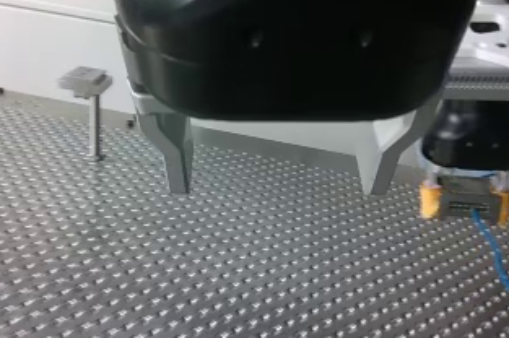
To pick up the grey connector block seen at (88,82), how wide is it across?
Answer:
5.4 cm
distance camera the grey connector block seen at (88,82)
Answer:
50.6 cm
